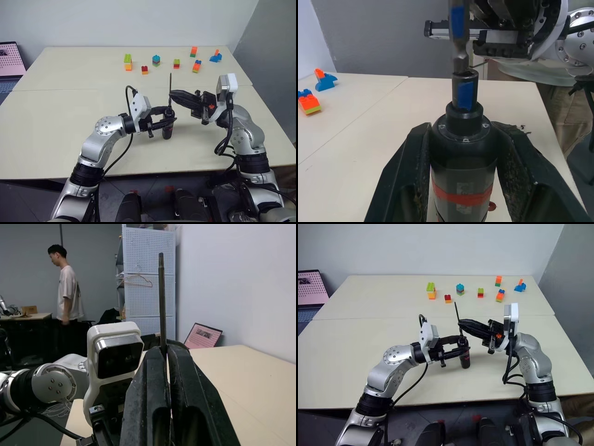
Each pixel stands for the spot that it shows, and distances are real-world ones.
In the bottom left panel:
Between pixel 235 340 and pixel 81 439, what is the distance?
920mm

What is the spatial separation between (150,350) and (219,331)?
1.02 meters

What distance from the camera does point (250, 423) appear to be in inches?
14.58

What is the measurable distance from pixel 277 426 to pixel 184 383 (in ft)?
1.38

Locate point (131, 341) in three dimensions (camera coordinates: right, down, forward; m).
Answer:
(-0.012, 0.006, 0.153)

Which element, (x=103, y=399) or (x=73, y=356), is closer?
(x=103, y=399)

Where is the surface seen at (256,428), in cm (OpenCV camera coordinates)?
(21.9, 18.6, 35.7)

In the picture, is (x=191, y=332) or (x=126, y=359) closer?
(x=126, y=359)

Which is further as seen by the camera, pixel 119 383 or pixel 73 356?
pixel 73 356

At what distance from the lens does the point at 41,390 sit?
25.9 centimetres

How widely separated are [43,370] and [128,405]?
244 mm

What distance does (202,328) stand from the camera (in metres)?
1.18

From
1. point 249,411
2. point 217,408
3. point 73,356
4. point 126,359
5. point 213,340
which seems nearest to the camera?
point 217,408

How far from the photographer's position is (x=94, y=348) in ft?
0.50

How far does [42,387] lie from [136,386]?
24.6 cm

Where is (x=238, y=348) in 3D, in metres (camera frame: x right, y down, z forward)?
(0.423, 0.062, 0.833)

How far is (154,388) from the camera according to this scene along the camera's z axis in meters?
0.06

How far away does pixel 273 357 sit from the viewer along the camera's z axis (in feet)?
2.42

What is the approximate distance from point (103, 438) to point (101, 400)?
0.127 ft

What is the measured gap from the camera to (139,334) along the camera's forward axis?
0.542 ft

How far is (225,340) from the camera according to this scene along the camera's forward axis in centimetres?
100.0

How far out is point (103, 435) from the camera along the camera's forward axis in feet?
0.47

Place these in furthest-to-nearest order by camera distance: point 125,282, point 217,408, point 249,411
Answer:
point 125,282 > point 249,411 > point 217,408
